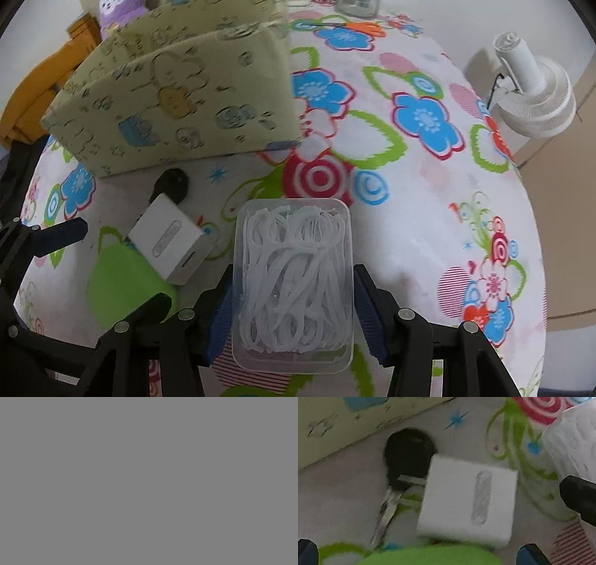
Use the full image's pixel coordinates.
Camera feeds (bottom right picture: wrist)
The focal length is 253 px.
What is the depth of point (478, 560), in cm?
12.2
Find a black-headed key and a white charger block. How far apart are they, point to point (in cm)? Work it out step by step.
Black-headed key: pixel (405, 464), depth ≈ 14.7 cm
White charger block: pixel (466, 505), depth ≈ 11.7 cm
Difference in the image plane ≈ 3.6 cm
Depth difference = 14.7 - 11.7 = 3.0 cm
Distance = sqrt(difference in the image plane^2 + depth difference^2) = sqrt(3.6^2 + 3.0^2) = 4.7 cm
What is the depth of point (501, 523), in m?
0.114
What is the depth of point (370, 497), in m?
0.145
